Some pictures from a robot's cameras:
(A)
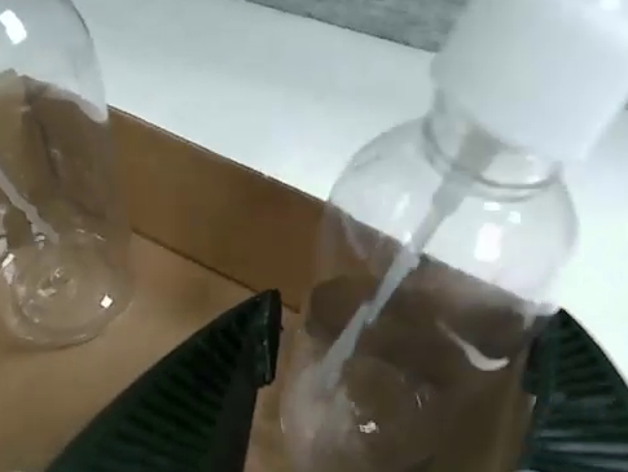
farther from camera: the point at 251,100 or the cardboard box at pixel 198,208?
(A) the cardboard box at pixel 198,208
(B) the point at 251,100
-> (B)
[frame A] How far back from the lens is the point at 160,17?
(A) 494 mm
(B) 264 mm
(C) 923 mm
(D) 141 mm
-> (B)
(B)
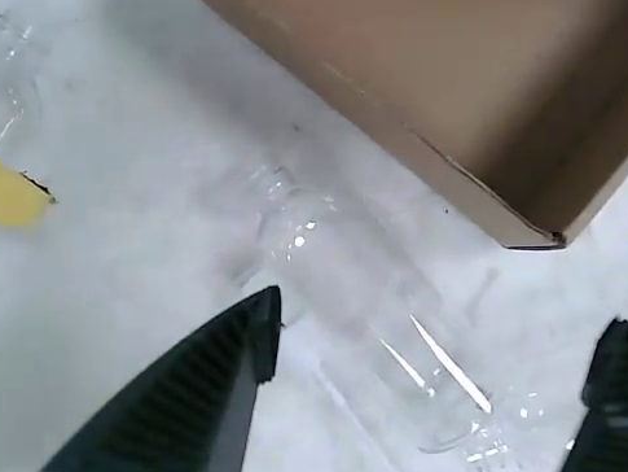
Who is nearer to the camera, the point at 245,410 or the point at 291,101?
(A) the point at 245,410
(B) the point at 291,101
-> (A)
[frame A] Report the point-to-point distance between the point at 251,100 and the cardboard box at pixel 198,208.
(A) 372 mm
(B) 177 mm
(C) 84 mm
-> (C)
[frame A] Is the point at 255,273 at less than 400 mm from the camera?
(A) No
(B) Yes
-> (B)
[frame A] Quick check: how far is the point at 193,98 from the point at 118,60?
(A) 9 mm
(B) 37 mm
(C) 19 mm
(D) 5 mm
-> (B)
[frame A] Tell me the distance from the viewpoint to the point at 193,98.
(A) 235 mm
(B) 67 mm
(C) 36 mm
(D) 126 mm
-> (A)
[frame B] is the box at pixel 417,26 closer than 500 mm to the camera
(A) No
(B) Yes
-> (B)
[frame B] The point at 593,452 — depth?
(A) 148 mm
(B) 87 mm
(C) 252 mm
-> (B)
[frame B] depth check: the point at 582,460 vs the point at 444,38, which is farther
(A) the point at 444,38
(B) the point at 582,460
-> (A)
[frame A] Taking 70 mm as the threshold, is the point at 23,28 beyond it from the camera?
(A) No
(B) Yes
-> (B)
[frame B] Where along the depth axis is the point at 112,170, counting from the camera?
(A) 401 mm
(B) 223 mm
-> (B)
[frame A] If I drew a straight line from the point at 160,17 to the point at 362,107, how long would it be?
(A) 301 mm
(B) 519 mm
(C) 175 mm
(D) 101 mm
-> (D)
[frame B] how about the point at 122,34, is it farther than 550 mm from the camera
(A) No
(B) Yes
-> (A)
